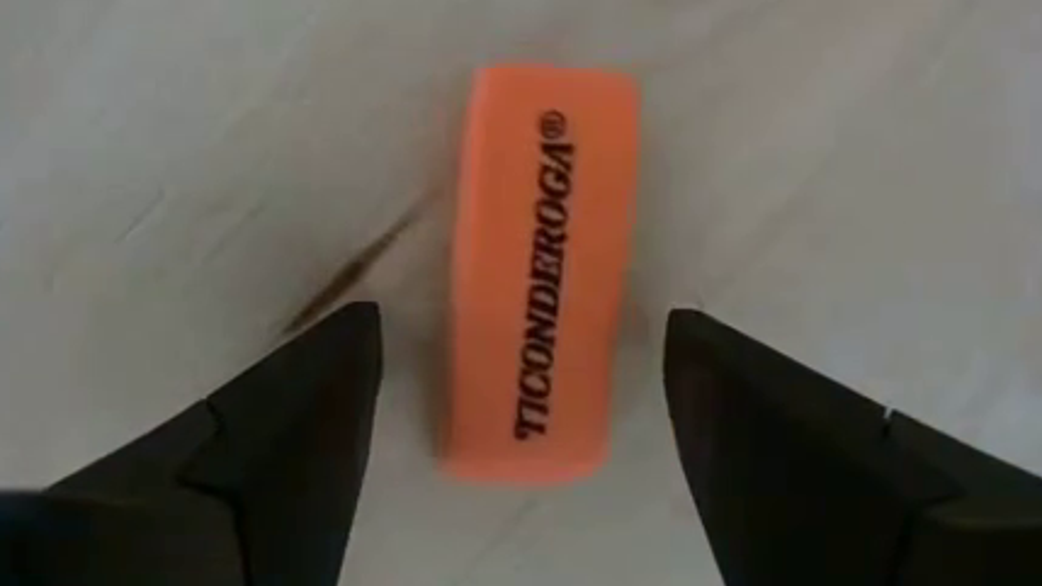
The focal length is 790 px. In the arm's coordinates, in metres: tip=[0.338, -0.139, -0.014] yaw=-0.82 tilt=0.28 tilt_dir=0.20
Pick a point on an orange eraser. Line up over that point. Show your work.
Orange eraser: pixel (547, 171)
Going straight down, the gripper lands at: (517, 340)
Gap right in the image: about 0.000 m
Gap up in the image: about 0.025 m
Image right, in the arm's axes = (cos(yaw), sin(yaw)) = (cos(-0.82), sin(-0.82)) = (0.682, -0.731)
Image up, in the arm's axes = (-sin(yaw), cos(yaw)) = (0.731, 0.682)
Move = gap right * image right + gap up * image up = 0.000 * (0.682, -0.731) + 0.025 * (0.731, 0.682) = (0.018, 0.017) m
New position = tip + move = (0.338, -0.139) + (0.018, 0.017) = (0.356, -0.122) m
Length of the move = sqrt(0.018^2 + 0.017^2) = 0.025 m
Lined up already (within 0.02 m)? 0.025 >= 0.02, so no
